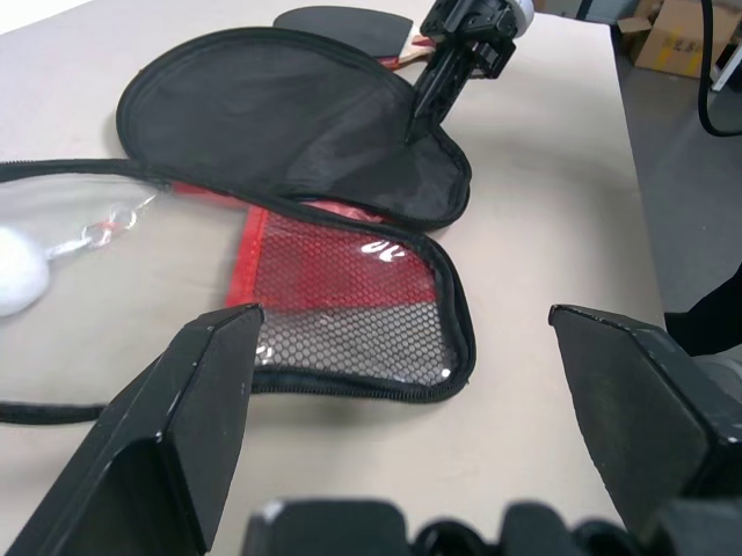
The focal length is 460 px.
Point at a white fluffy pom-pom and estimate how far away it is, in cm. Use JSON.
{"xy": [24, 266], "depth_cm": 20.8}
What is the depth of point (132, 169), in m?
0.273
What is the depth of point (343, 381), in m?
0.190
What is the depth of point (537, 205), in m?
0.315
